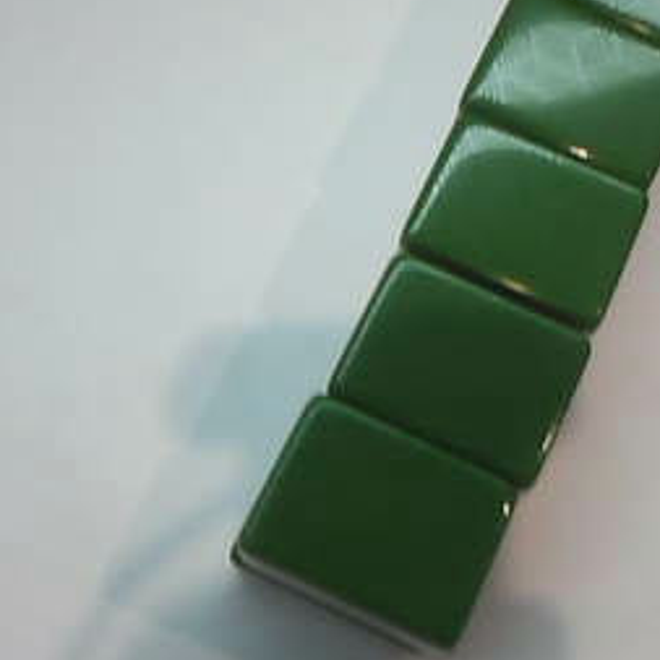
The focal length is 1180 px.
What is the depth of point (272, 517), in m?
0.22
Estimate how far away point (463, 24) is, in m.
0.31
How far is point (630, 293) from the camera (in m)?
0.29
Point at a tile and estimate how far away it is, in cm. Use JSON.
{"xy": [371, 517], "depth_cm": 21.8}
